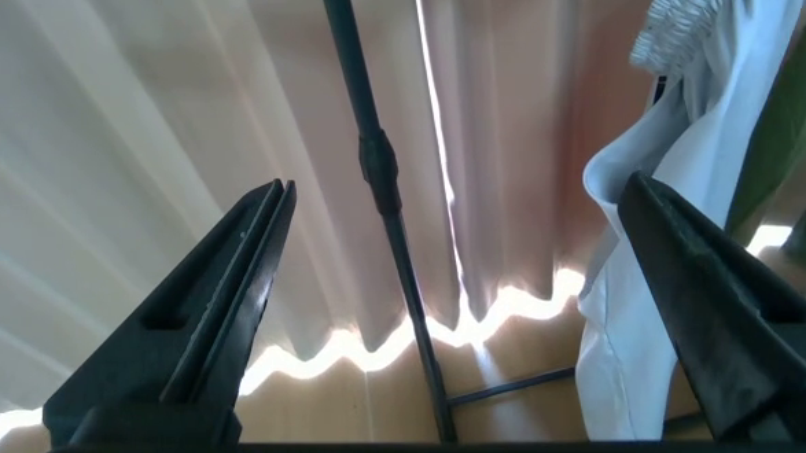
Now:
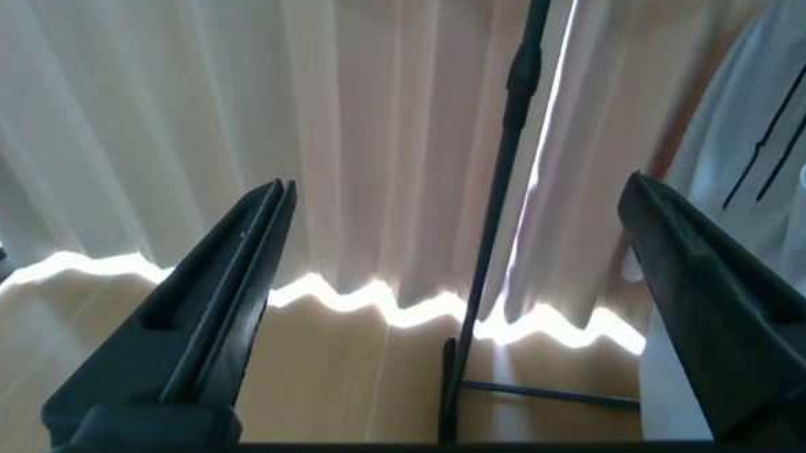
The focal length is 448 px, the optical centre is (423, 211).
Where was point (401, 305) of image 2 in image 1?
[370, 348]
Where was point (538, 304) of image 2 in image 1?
[501, 290]
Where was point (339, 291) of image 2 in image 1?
[303, 358]
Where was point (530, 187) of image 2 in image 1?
[449, 201]
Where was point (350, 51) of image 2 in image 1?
[201, 138]
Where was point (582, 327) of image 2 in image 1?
[549, 297]
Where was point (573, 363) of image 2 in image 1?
[552, 334]
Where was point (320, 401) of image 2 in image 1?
out of view
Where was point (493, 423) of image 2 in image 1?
[496, 429]
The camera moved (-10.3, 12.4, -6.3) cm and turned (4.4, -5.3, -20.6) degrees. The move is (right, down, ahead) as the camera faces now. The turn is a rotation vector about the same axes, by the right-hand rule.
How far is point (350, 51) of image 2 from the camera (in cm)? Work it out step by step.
In image 1: (201, 138)
Lens distortion: small
With the camera's turn undone = (201, 138) rotated by (-4.4, 5.3, 20.6) degrees = (284, 112)
Shift in x = 284 − 350 = -66 px
Pixels from centre = 284 − 423 = -139 px
Depth = (focal length × move right − pixels from centre × move ahead) ÷ shift = (448 × (-10.3) − (-139) × (-6.3)) ÷ (-66) = (-4614.4 − 875.7) ÷ (-66) = -5490.1 ÷ (-66) = 83.2 cm
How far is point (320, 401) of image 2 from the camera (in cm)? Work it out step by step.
In image 1: out of view, so can't triangulate
Depth by eye ≈ 101.9 cm
